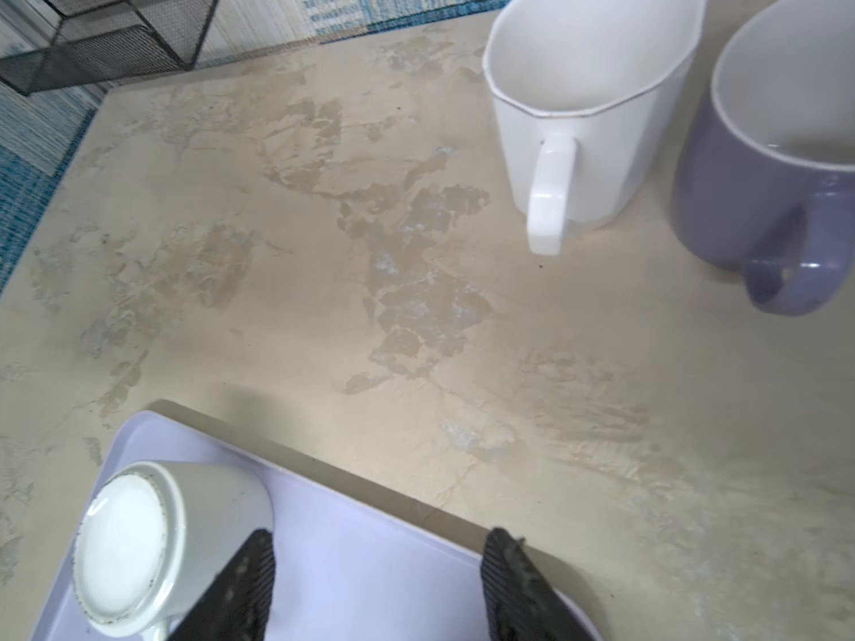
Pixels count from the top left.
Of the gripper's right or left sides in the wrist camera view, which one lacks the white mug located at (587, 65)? left
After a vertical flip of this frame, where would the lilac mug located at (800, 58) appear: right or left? right
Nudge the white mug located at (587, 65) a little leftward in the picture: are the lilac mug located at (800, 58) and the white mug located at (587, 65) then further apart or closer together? further apart
